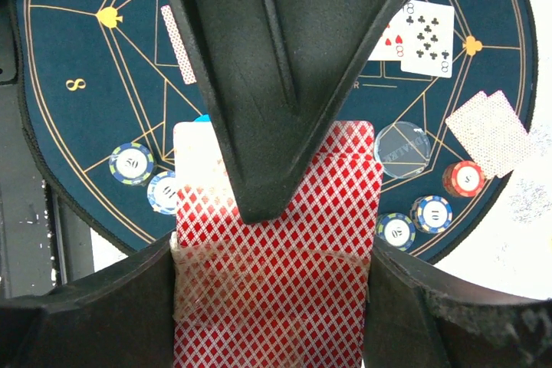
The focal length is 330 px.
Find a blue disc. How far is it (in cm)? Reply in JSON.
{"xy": [162, 188], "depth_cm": 30.4}
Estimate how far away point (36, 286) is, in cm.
31.8
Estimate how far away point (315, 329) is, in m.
0.11
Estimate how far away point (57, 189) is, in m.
0.32
